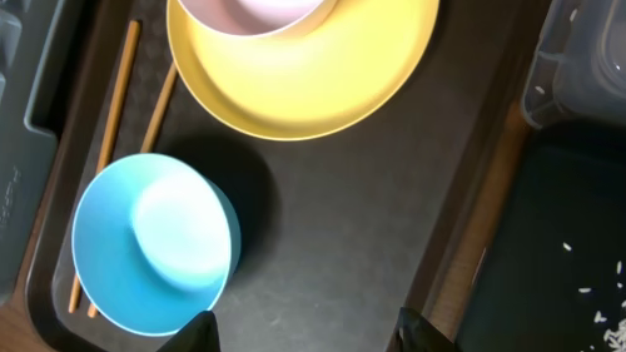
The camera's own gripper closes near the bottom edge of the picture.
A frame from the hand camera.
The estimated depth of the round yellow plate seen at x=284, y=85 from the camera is 29 centimeters.
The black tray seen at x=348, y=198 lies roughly 19 centimeters from the fingertips.
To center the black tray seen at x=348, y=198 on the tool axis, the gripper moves 3 centimeters right and 5 centimeters down.
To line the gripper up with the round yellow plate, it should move 1 centimeter left and 2 centimeters up.
